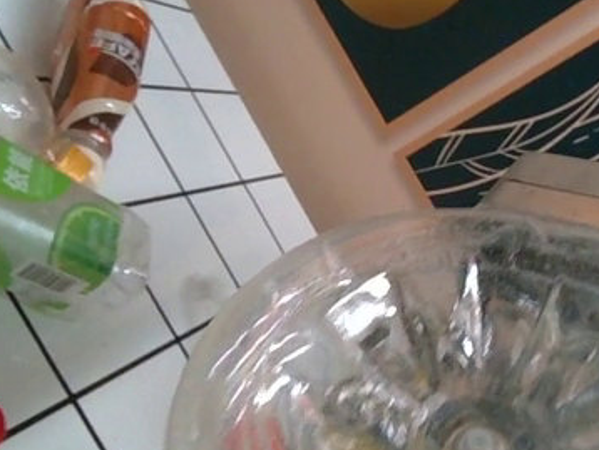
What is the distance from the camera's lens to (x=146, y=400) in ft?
1.308

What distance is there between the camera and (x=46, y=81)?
479 millimetres

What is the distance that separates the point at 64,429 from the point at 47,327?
0.188 ft

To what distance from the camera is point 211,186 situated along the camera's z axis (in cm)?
58.6

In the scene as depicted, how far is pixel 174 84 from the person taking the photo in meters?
0.625

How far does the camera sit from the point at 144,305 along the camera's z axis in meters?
0.442

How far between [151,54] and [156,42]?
0.022m

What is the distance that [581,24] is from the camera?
2.117 ft

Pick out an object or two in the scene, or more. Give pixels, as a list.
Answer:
- clear bottle (504, 429)

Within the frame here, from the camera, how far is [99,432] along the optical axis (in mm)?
361

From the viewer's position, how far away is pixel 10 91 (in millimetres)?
356

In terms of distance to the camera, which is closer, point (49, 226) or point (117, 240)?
point (49, 226)

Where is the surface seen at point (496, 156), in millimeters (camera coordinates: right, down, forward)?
(211, -74, 697)

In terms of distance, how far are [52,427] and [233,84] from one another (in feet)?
1.729

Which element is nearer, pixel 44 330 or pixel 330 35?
pixel 44 330

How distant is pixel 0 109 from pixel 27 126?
16 mm

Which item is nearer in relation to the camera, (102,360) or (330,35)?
(102,360)

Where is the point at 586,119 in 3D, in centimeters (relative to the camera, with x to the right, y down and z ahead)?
(29.4, -10.9, 65.7)
